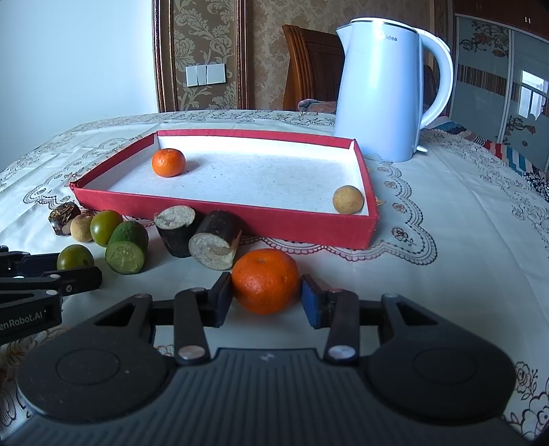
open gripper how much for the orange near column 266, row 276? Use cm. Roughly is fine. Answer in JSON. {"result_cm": 4}
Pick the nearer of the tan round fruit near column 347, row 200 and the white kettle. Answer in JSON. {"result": "tan round fruit"}
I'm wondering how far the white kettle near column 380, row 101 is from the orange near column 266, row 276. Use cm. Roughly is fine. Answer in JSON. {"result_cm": 34}
